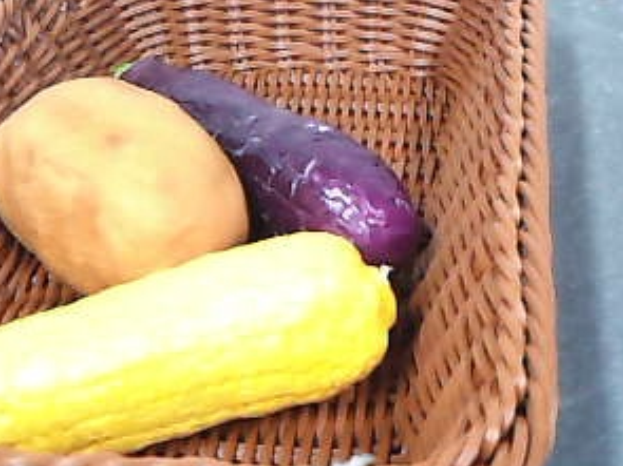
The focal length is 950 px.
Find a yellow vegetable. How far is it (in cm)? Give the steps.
Position in the image: (262, 327)
Edge pixels: (109, 289), (150, 442)
Size in pixels = √((150 − 109)² + (442 − 289)²) = 158 px
True size ≈ 4.0 cm
Distance = focal length × true size ÷ size in pixels = 950 × 4.0 ÷ 158 = 24.1 cm
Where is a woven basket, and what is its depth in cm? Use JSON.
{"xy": [393, 28], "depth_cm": 38.3}
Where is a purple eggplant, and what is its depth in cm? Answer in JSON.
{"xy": [313, 180], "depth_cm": 26.8}
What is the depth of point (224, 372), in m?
0.23
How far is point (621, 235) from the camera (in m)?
0.32
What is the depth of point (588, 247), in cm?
31.7
